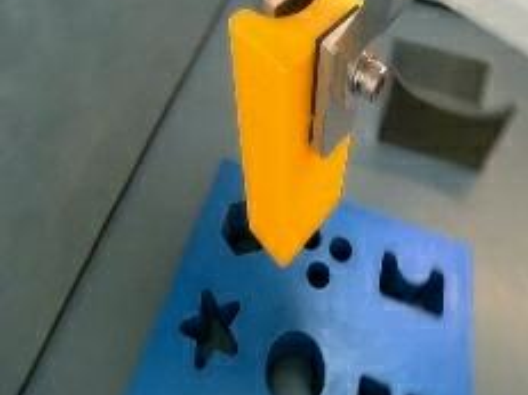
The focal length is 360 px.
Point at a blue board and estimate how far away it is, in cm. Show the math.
Location: (373, 318)
Edge pixels: (158, 318), (472, 318)
Apparent size = 472 - 158 = 314 px
Actual size ≈ 23.8 cm
Depth = focal length × actual size / apparent size = 360 × 23.8 / 314 = 27.3 cm
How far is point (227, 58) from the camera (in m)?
0.476
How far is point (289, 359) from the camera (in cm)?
29.7
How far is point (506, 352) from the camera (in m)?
0.312
